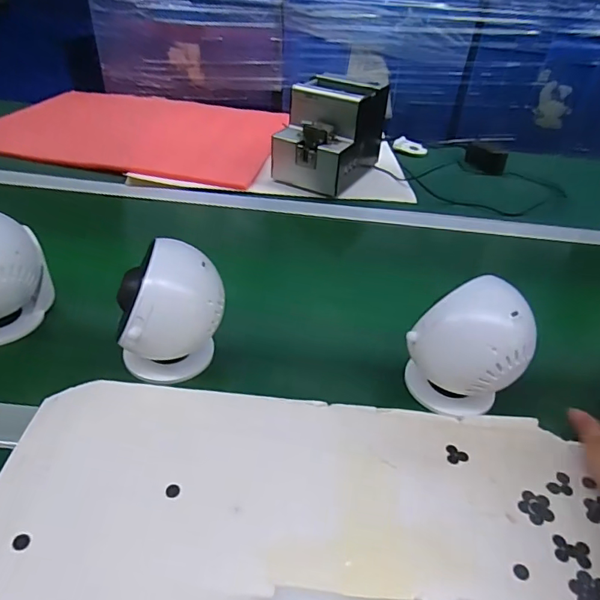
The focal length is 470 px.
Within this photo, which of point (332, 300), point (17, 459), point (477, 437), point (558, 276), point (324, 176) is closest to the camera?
point (17, 459)

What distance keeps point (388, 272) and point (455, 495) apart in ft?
2.94

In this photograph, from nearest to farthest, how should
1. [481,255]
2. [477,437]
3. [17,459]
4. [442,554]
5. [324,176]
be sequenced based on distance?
[442,554], [17,459], [477,437], [324,176], [481,255]

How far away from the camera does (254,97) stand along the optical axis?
1.10 metres

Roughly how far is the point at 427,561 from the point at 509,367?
162mm

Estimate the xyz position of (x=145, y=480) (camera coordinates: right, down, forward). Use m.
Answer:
(-0.120, 0.140, 0.367)

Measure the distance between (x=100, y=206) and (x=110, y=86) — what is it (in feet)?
0.99

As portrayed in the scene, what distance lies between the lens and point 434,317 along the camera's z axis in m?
0.40

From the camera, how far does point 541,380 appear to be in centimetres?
100.7

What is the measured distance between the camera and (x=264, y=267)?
1.31 meters

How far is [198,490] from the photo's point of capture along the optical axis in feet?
1.19

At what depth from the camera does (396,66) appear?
1.04 m

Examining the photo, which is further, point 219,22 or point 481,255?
point 481,255

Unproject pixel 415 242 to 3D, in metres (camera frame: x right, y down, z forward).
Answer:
(0.290, -0.144, 1.190)

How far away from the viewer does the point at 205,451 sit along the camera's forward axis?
388 millimetres

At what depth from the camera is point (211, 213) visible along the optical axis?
1210 millimetres

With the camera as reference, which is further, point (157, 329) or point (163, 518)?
point (157, 329)

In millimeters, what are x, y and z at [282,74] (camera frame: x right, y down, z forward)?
(-38, -505, 1066)

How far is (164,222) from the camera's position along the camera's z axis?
111.7 centimetres

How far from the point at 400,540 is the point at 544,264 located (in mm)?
865

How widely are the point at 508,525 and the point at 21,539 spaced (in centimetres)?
34.9

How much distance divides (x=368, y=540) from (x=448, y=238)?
3.083ft

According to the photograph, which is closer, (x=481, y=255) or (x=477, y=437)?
(x=477, y=437)
